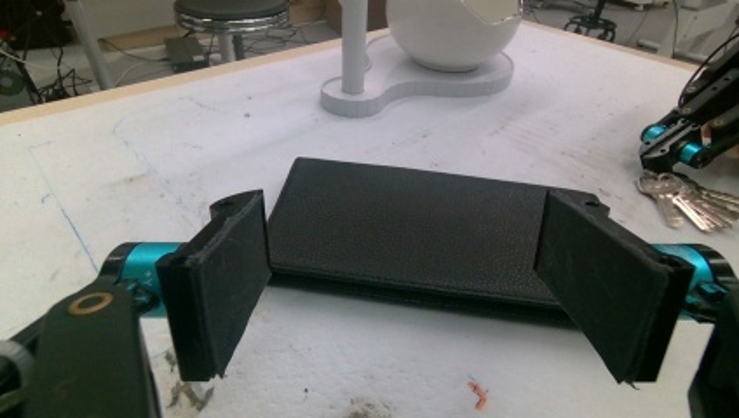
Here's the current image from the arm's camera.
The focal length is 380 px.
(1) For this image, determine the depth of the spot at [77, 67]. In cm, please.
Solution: 170.9 centimetres
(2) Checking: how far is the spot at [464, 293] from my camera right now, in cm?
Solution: 17.3 centimetres
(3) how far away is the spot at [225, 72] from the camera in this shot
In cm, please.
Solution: 38.9 centimetres
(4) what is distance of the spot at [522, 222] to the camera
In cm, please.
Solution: 21.1 centimetres
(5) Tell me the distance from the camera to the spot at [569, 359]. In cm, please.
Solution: 16.9 centimetres
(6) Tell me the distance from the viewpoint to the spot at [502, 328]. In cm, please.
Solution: 17.9 centimetres
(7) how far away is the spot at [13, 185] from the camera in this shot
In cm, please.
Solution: 23.5 centimetres
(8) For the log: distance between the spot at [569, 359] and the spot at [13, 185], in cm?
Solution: 33.0 centimetres
